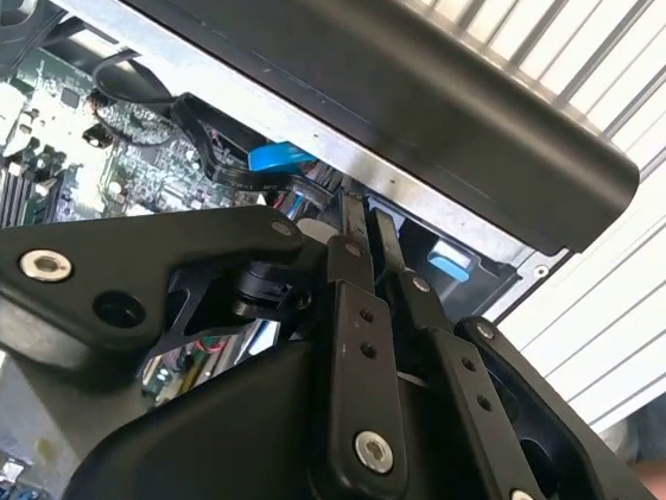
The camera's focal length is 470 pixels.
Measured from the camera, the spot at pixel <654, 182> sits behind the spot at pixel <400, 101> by 0.165 m.
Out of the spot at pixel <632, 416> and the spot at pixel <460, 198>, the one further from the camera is the spot at pixel <632, 416>.
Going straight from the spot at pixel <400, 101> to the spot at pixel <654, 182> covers 0.253 m.
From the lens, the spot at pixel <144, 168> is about 0.331 m away.
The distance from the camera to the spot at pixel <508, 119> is 0.138 m.
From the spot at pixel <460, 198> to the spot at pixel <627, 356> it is 0.334 m.
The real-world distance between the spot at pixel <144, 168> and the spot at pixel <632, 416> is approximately 0.730 m.
